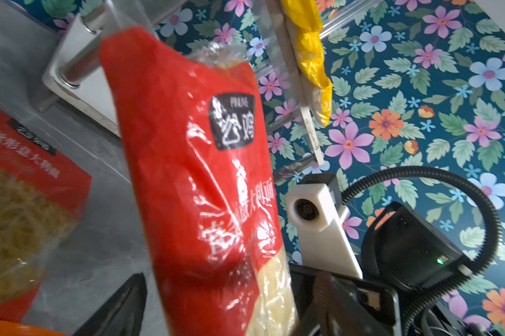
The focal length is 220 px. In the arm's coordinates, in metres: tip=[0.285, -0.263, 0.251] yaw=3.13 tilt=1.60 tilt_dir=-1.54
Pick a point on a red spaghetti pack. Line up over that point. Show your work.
Red spaghetti pack: at (190, 113)
Where the gripper would land: (231, 287)
Offset right in the picture ≈ -0.065 m
Offset up in the picture ≈ 0.008 m
Picture right, in the arm's axes = (cos(yaw), sin(yaw)) = (cos(3.13), sin(3.13)) = (-1.000, 0.012)
Picture up, in the arm's axes = (-sin(yaw), cos(yaw)) = (-0.012, -1.000)
Move = offset right · picture right + offset up · picture up = -0.065 · (-1.000, 0.012) + 0.008 · (-0.012, -1.000) = (0.065, -0.009) m
New position = tip + move = (0.285, -0.263) + (0.065, -0.009) = (0.350, -0.272) m
Length of the move = √(0.065² + (-0.009)²) = 0.066 m
Lined up to begin with (within 0.02 m)? 0.066 ≥ 0.02, so no
